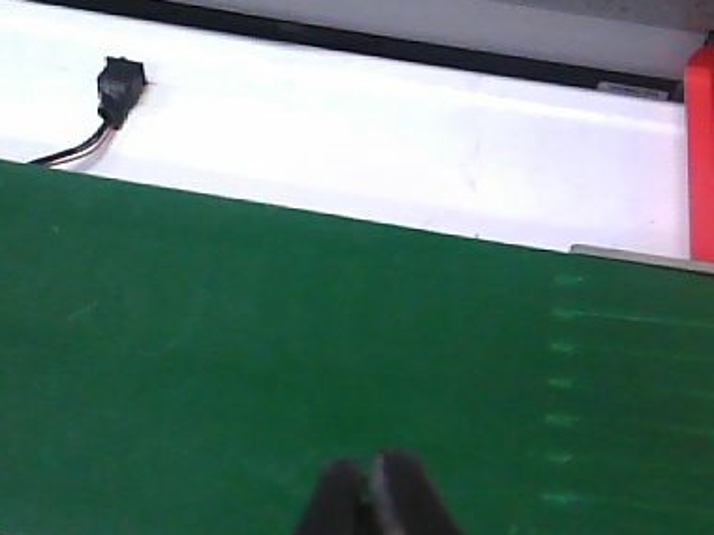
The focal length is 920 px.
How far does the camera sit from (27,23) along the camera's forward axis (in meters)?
0.53

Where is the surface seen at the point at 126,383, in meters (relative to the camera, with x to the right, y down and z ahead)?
(-0.080, 0.040, 0.322)

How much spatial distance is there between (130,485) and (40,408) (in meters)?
0.04

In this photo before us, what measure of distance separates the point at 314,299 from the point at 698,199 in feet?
0.66

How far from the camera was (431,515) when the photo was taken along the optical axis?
0.311 ft

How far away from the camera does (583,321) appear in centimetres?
34.5

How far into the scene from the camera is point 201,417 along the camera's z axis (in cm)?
31.5

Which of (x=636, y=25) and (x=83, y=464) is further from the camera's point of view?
(x=636, y=25)

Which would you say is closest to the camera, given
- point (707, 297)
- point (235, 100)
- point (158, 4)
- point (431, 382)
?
point (431, 382)

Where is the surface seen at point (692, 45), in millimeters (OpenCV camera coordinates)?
(176, -117, 490)

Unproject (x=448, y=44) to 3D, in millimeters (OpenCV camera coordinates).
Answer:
(52, -129, 534)

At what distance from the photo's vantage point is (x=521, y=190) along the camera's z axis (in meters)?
0.47

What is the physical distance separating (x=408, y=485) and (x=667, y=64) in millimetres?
456

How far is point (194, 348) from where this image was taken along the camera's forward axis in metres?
0.33

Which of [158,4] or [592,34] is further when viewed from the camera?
[158,4]

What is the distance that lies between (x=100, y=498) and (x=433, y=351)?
0.12 metres

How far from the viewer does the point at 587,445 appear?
31.6 cm

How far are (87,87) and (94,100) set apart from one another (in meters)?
0.01

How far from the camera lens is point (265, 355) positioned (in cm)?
33.1

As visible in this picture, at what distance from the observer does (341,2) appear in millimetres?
513

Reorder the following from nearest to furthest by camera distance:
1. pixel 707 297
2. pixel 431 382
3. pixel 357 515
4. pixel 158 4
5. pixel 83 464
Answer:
pixel 357 515 → pixel 83 464 → pixel 431 382 → pixel 707 297 → pixel 158 4

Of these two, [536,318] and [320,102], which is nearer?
[536,318]

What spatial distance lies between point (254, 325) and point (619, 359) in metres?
0.13
